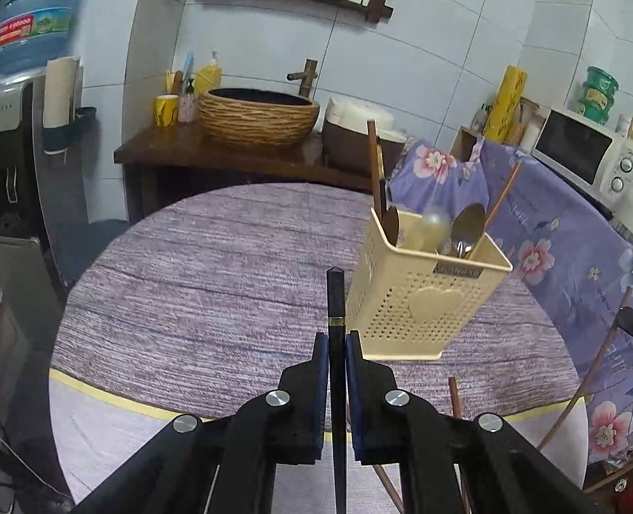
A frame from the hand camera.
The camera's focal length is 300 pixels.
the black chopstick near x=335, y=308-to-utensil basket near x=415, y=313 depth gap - 0.16 m
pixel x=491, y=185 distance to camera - 0.98 m
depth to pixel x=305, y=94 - 1.00 m
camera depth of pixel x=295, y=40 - 0.92 m
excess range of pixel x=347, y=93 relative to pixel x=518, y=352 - 0.72 m
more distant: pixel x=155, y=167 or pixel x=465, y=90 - pixel x=465, y=90
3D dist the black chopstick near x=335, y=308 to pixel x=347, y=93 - 1.18 m
